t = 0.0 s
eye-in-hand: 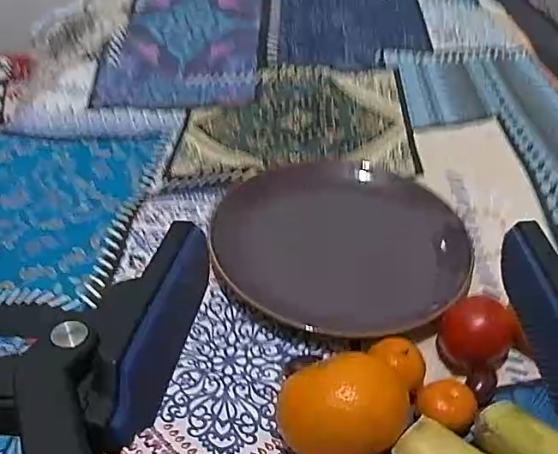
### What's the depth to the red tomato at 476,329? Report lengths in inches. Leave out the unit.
12

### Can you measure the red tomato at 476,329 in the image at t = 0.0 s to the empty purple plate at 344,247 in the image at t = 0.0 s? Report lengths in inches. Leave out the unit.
5

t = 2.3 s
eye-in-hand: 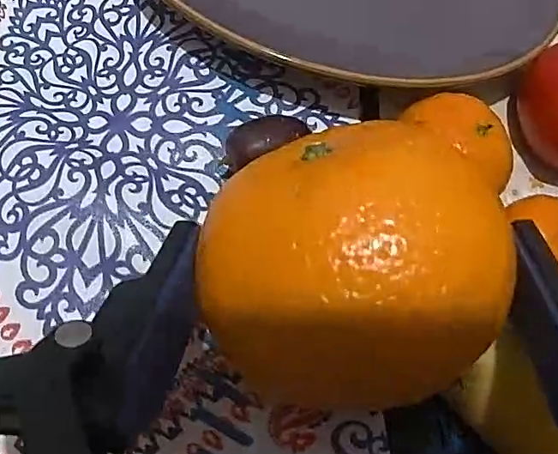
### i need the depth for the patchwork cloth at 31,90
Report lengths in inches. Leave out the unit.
6

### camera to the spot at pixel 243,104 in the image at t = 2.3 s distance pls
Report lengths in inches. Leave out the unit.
6

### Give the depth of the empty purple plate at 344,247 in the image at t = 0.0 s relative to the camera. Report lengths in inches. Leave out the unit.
16

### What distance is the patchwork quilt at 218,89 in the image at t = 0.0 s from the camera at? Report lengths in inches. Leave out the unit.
23

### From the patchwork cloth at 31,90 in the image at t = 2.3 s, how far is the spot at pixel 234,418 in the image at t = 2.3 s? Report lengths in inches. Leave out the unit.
4

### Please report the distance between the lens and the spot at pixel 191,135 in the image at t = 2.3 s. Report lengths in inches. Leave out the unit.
6

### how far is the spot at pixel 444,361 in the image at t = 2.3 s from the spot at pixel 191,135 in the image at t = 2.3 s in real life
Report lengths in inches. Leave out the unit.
4

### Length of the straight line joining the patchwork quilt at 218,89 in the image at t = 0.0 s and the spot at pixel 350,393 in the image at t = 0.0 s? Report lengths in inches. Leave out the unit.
17

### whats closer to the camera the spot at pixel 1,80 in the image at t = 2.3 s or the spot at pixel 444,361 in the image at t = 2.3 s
spot at pixel 444,361 in the image at t = 2.3 s

